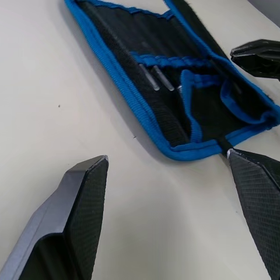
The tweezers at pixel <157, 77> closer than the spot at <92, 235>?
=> no
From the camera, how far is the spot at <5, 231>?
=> Close to 0.087 metres.
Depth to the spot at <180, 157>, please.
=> Looks like 0.139 metres.
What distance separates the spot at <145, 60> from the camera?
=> The spot at <145, 60> sits about 0.179 metres away.
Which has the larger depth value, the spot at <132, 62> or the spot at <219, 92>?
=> My answer is the spot at <219, 92>.
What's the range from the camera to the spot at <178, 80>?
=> 0.187 metres, roughly.
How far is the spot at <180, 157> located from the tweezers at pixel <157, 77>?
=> About 0.070 metres, straight-line.
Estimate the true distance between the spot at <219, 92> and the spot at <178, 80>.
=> roughly 0.049 metres
